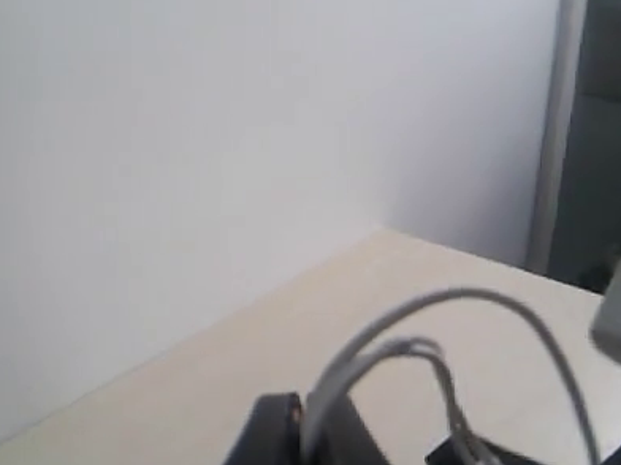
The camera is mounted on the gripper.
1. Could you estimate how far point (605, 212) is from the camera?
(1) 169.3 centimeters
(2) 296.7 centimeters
2
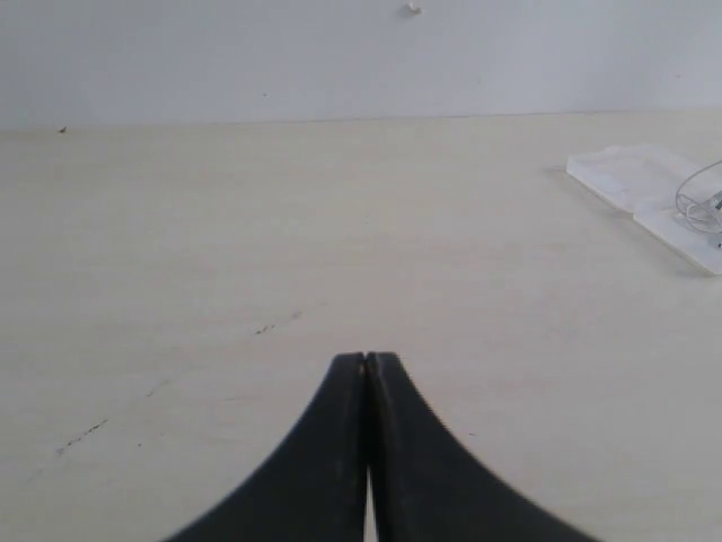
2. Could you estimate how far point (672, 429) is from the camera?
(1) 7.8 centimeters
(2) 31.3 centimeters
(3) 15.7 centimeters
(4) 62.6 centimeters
2
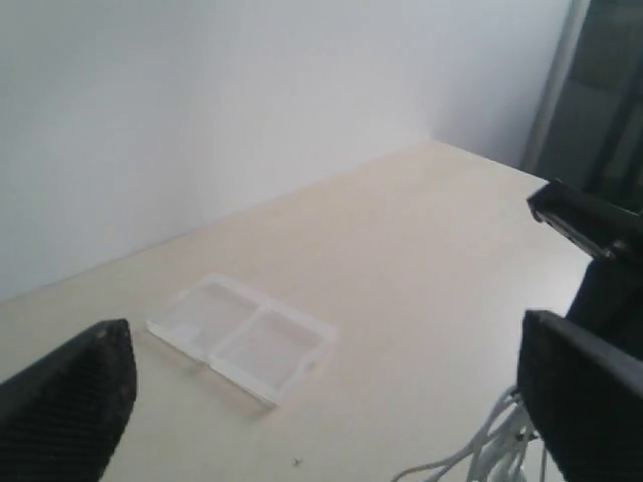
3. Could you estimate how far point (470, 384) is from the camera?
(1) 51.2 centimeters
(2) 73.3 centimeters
1
